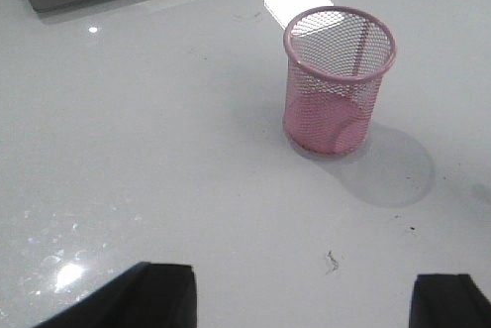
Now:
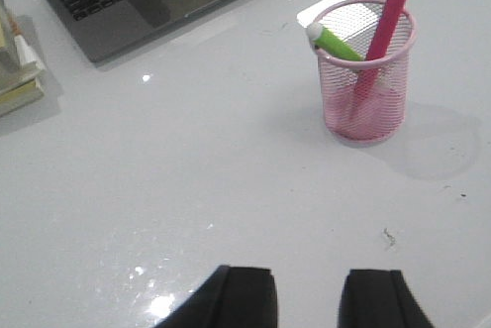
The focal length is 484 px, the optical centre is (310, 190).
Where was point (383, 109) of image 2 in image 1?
[347, 126]
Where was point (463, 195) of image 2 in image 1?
[412, 228]
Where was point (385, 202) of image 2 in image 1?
[333, 223]
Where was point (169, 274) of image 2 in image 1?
[86, 268]
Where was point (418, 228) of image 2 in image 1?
[362, 256]
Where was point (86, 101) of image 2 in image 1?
[21, 54]
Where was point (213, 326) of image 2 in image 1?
on the gripper
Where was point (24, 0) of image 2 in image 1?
out of view
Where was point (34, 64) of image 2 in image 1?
out of view
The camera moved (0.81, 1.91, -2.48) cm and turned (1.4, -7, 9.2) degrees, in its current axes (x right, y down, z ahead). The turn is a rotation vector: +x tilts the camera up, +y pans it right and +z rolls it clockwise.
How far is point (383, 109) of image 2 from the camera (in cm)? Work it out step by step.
Match in image 1: (347, 126)
Lens distortion: small
With the camera's turn undone = (347, 126) rotated by (-1.4, 7, -9.2) degrees = (397, 127)
Parallax in y = 127 − 109 = 18 px
Pixels from centre = 127 − 190 = -63 px
Depth = (focal length × move down − pixels from centre × move ahead) ÷ parallax = (484 × 1.91 − (-63) × (-2.48)) ÷ 18 = (924.44 − 156.24) ÷ 18 = 768.2 ÷ 18 = 42.7 cm
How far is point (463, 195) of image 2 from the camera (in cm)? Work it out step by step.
Match in image 1: (412, 228)
Lens distortion: small
With the camera's turn undone = (412, 228) rotated by (-1.4, 7, -9.2) degrees = (482, 219)
Parallax in y = 219 − 195 = 24 px
Pixels from centre = 219 − 190 = 29 px
Depth = (focal length × move down − pixels from centre × move ahead) ÷ parallax = (484 × 1.91 − 29 × (-2.48)) ÷ 24 = (924.44 − (-71.92)) ÷ 24 = 996.36 ÷ 24 = 41.5 cm
